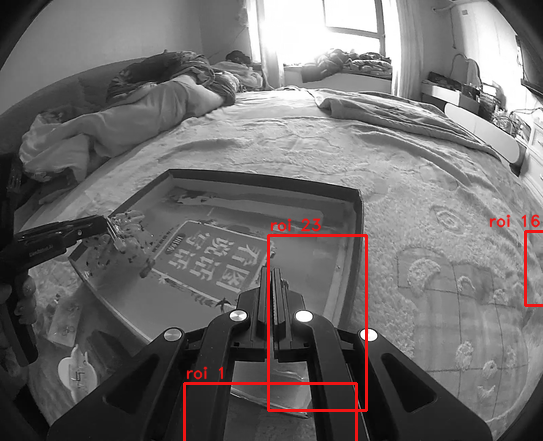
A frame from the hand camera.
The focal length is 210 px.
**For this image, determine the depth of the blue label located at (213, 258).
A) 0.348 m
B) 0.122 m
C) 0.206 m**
C

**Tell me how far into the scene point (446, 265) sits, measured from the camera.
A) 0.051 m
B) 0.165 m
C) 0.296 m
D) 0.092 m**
B

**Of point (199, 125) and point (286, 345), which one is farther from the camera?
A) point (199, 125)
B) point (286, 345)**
A

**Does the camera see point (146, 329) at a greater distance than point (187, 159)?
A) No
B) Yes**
A

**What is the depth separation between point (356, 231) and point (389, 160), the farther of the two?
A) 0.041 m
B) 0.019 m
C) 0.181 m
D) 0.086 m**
C

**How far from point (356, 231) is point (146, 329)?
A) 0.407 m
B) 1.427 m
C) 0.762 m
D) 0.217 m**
D

